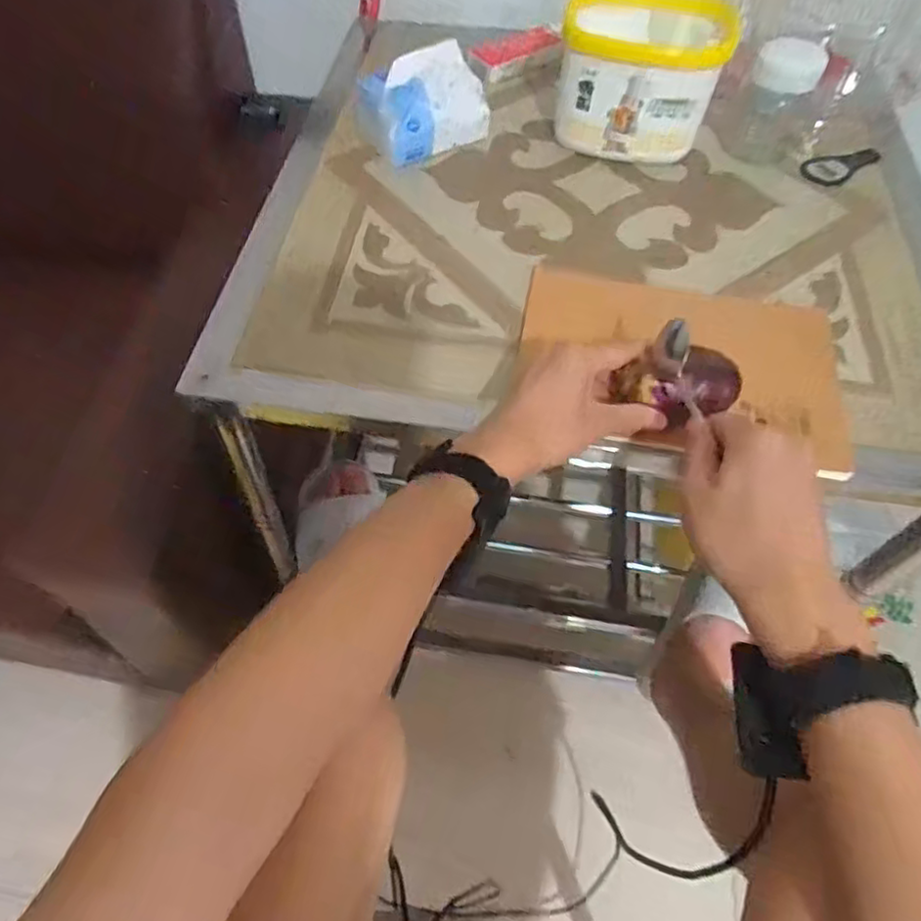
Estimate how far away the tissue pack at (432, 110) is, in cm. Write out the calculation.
Opposite edges: (364, 128), (482, 82)
Real size ≈ 13.3 cm
Apparent size = √((482 - 364)² + (128 - 82)²) = 127 px
Focal length ≈ 660 px
Distance = focal length · real size / apparent size = 660 · 13.3 / 127 = 69.1 cm
